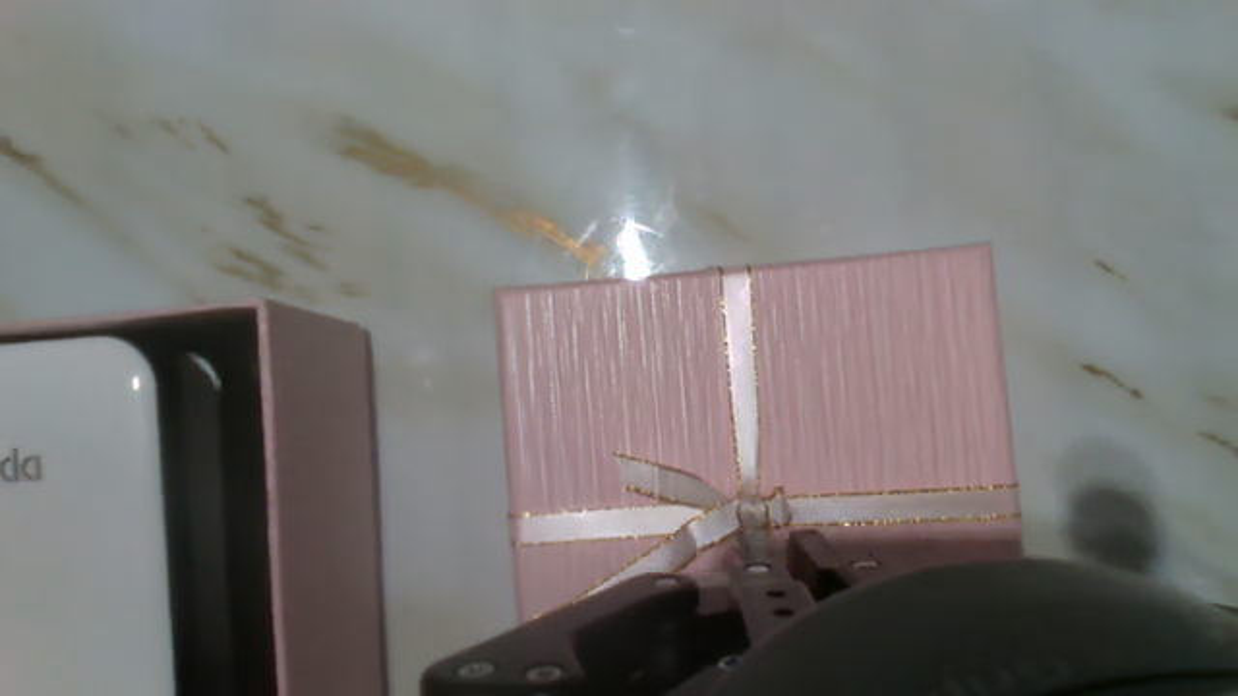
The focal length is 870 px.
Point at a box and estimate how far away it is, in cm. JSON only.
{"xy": [815, 370], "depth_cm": 26.1}
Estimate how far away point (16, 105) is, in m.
0.309
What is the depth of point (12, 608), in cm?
22.5
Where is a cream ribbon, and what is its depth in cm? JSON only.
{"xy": [699, 519], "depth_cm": 25.9}
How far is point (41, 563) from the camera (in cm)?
22.5
